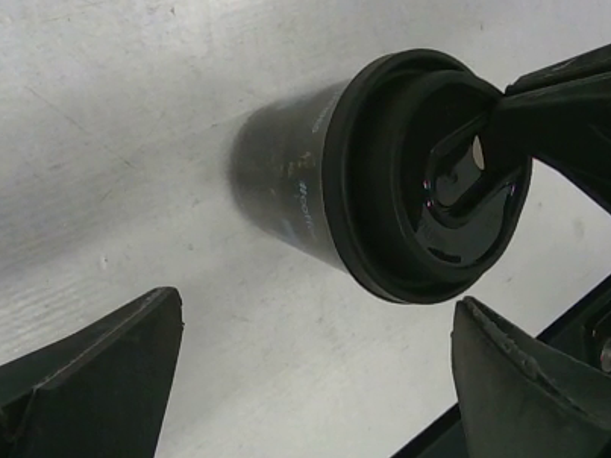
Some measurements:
Estimate, in the real 3D scene, the distance from the surface at 231,416 to the surface at 393,382. In cm, please. Answer: ~10.7 cm
How far is the surface at 349,116 from where the picture was taken (cm)? Answer: ~18.2 cm
Is the surface at 434,131 further back in the scene than the surface at 393,382? Return a boolean. Answer: false
What is the depth value of the surface at 231,416 (cm)? Answer: ~28.8 cm
What's the distance to the surface at 367,263 from the camera position (cm)? Answer: ~19.2 cm
What's the camera's distance to the surface at 454,105 (cm)? Answer: ~19.3 cm
distance camera the surface at 131,211
In cm, please. Answer: ~24.9 cm
